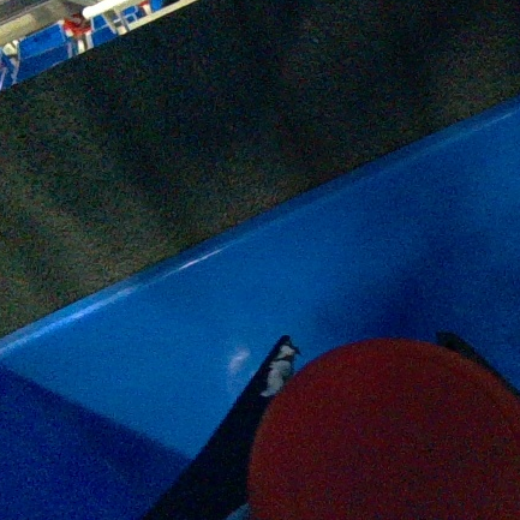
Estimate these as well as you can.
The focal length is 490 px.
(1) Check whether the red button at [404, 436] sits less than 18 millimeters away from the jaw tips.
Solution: no
